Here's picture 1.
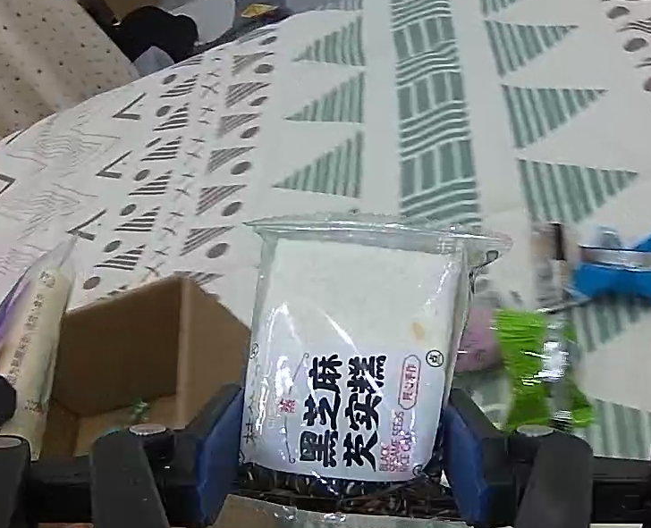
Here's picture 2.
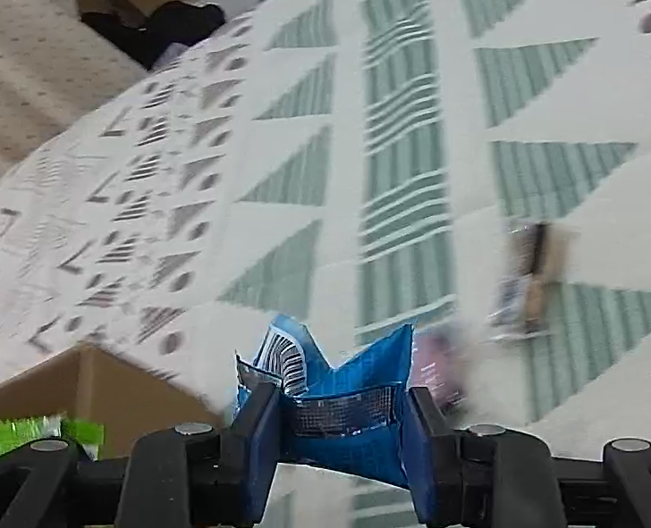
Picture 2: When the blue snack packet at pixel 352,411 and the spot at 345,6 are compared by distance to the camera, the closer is the blue snack packet at pixel 352,411.
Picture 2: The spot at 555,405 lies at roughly 24.2 cm from the camera.
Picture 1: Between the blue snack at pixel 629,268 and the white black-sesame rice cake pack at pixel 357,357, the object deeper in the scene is the blue snack.
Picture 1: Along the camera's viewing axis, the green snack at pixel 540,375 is 28.2 cm out.
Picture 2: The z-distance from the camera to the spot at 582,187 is 28.6 cm.
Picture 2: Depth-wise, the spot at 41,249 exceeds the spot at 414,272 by 29.0 cm.
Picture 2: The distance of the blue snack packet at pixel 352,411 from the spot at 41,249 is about 55.8 cm.
